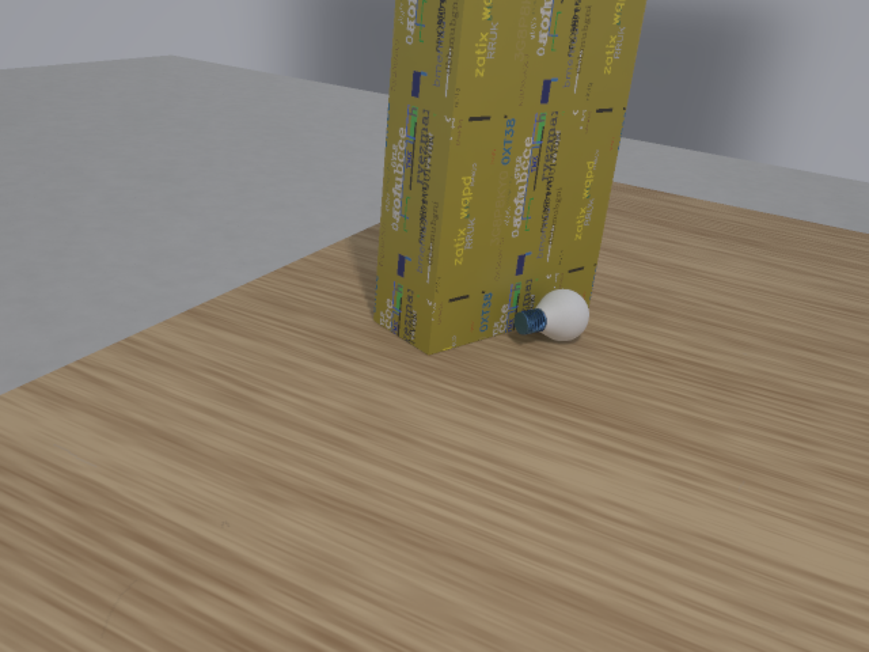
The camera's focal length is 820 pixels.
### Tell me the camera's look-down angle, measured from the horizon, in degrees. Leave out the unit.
25

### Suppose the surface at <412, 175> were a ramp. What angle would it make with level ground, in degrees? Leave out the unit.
90

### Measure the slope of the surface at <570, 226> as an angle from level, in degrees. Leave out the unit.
90

